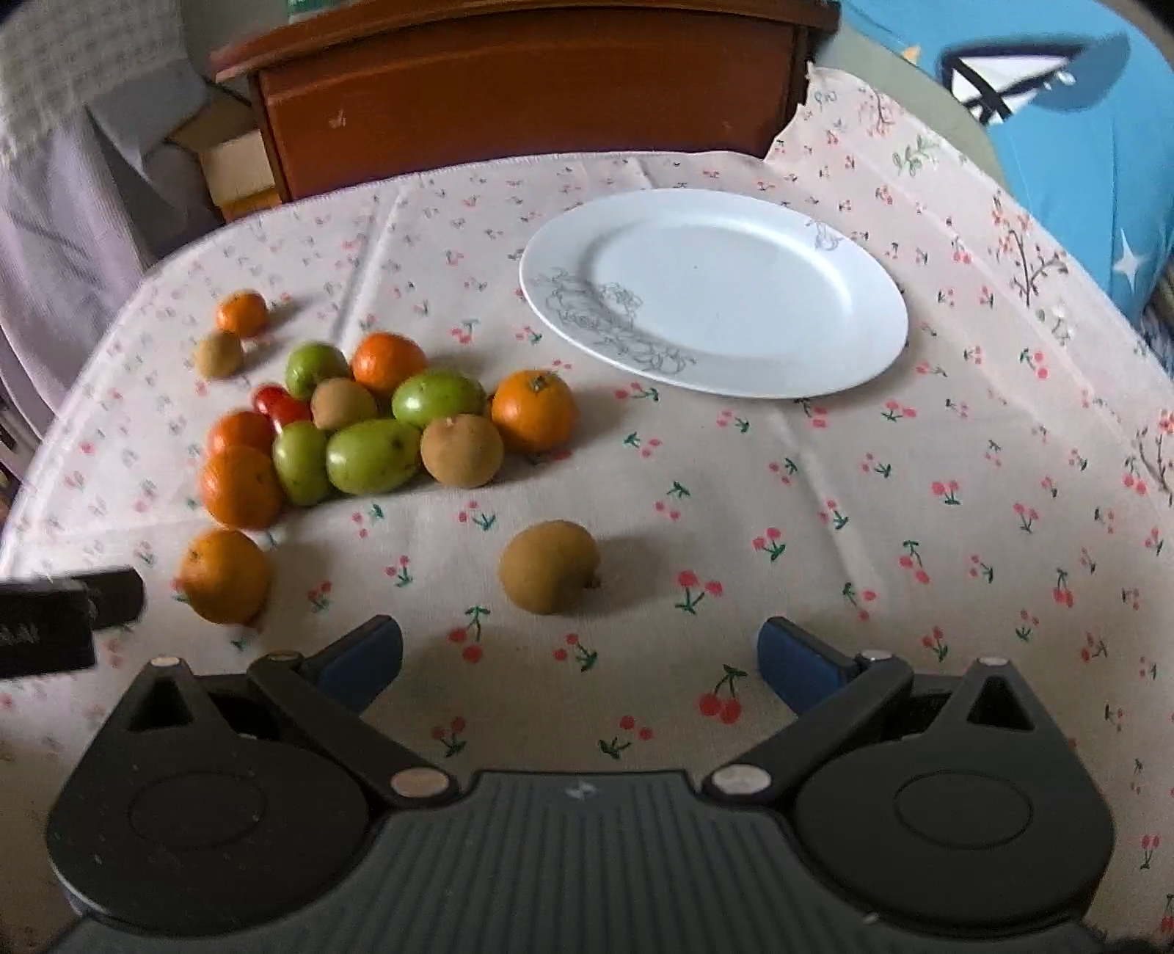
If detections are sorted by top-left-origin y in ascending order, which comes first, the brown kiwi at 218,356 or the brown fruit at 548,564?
The brown kiwi.
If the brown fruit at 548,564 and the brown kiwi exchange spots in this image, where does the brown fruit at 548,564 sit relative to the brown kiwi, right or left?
Left.
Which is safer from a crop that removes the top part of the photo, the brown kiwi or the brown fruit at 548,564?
The brown fruit.
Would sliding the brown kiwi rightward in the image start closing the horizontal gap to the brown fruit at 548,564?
Yes.
